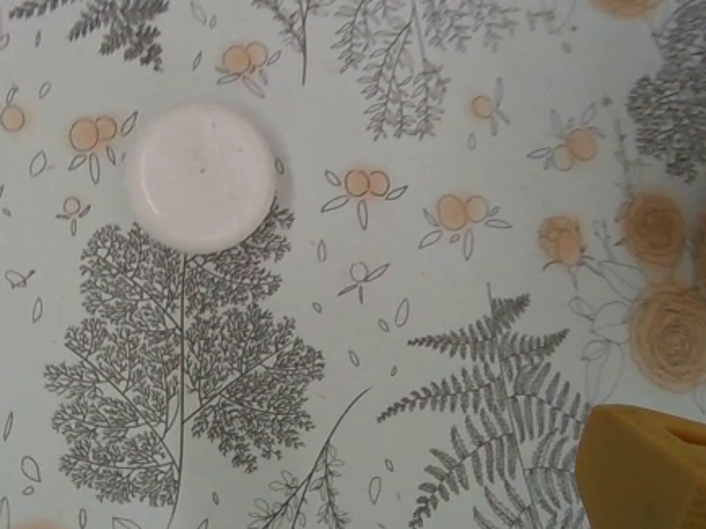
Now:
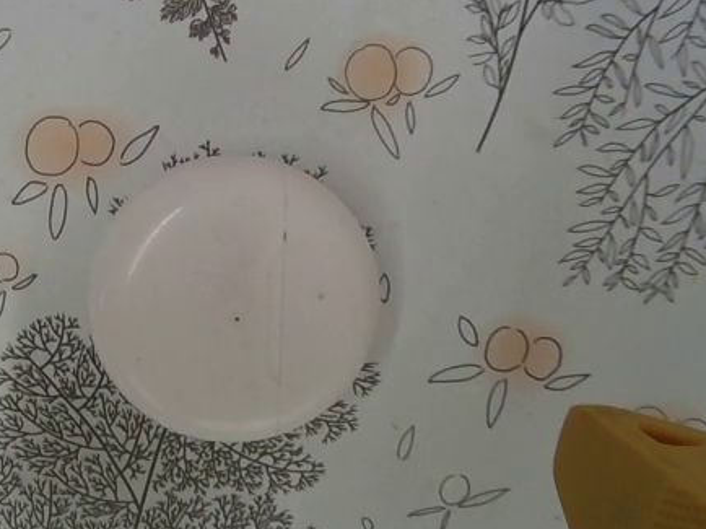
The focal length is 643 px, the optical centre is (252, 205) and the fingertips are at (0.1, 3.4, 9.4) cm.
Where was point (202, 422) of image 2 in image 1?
[202, 237]
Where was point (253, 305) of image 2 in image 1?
[208, 161]
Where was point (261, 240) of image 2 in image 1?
[202, 129]
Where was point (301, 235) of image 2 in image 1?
[221, 123]
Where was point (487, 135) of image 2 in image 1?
[305, 76]
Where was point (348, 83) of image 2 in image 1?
[227, 67]
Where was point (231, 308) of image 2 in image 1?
[197, 166]
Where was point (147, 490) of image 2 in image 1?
[183, 318]
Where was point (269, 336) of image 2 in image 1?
[221, 177]
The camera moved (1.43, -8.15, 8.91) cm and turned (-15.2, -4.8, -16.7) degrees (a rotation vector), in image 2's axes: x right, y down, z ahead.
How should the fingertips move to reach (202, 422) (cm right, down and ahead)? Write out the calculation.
Same point in image 1: (202, 237)
Lens distortion: small
Corrected for the turn = (202, 237) rotated by (15.2, 4.8, 16.7) degrees = (273, 58)
Parallax in y = 58 - 422 = -364 px
Pixels from centre = 58 - 205 = -147 px
Depth = (focal length * move down - pixels from centre * move ahead) / parallax = (643 * (-8.15) - (-147) * 8.91) / (-364) = (-5240.45 - (-1309.77)) / (-364) = -3930.68 / (-364) = 10.8 cm
Right of the camera = (x - centre x) * depth / focal length = (202 - 252) * 10.8 / 643 = -0.8 cm
Down from the camera = (y - centre y) * depth / focal length = (422 - 205) * 10.8 / 643 = 3.6 cm
Offset = (right, down, depth) - fingertips = (-0.8, 3.6, 10.8) - (0.1, 3.4, 9.4) = (-0.9, 0.2, 1.4) cm
Would the fingertips close on that exact spot? maybe
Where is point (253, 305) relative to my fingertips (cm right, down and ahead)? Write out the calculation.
Same point in image 1: (208, 161)
Lens distortion: small
Corrected for the turn = (208, 161) rotated by (15.2, 4.8, 16.7) degrees = (302, -19)
Parallax in y = -19 - 305 = -324 px
Pixels from centre = -19 - 205 = -224 px
Depth = (focal length * move down - pixels from centre * move ahead) / parallax = (643 * (-8.15) - (-224) * 8.91) / (-324) = (-5240.45 - (-1995.84)) / (-324) = -3244.61 / (-324) = 10.0 cm
Right of the camera = (x - centre x) * depth / focal length = (253 - 252) * 10.0 / 643 = 0.0 cm
Down from the camera = (y - centre y) * depth / focal length = (305 - 205) * 10.0 / 643 = 1.6 cm
Offset = (right, down, depth) - fingertips = (0.0, 1.6, 10.0) - (0.1, 3.4, 9.4) = (-0.1, -1.8, 0.6) cm
Would the fingertips close on that exact spot? maybe
